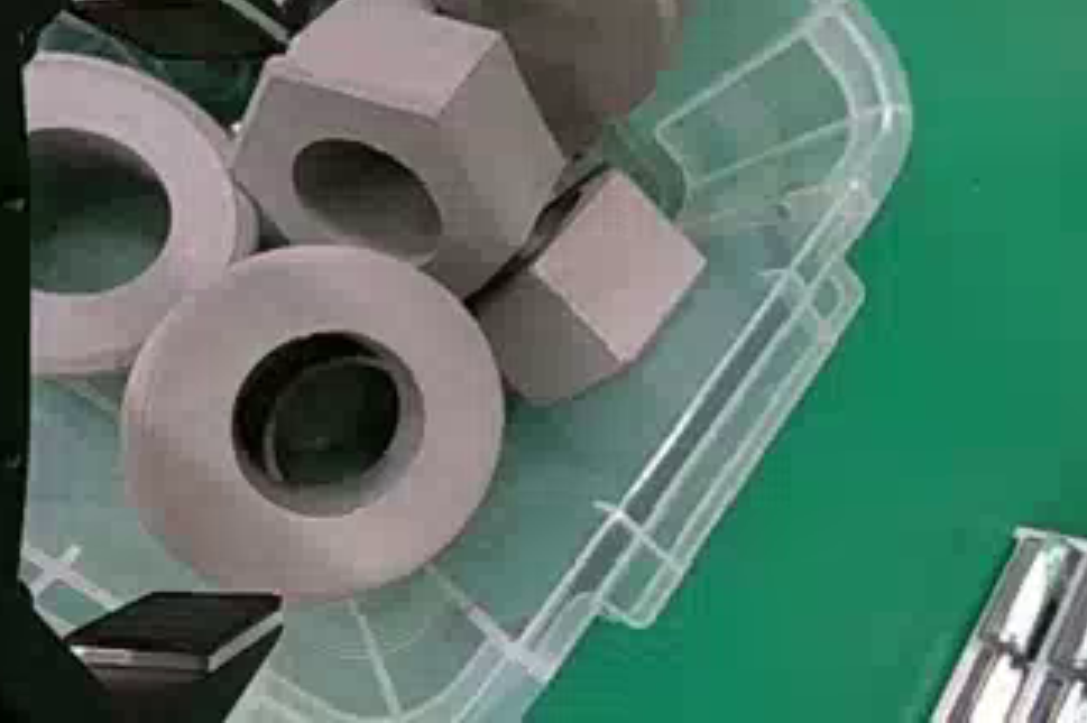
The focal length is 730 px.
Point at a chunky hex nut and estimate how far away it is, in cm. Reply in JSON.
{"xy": [573, 314], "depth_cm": 24.7}
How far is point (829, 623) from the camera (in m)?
0.402
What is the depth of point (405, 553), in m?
0.203
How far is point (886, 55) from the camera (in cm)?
25.1
